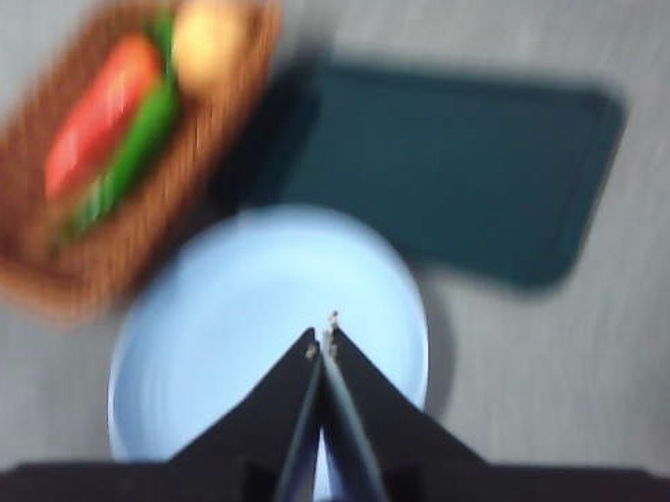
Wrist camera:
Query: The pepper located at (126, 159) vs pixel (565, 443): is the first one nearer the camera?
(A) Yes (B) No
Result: (B)
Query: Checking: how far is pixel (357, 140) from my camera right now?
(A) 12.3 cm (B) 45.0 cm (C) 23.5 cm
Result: (B)
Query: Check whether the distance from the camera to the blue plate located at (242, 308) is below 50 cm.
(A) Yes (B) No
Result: (A)
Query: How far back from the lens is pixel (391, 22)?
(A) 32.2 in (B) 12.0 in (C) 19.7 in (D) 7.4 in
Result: (C)
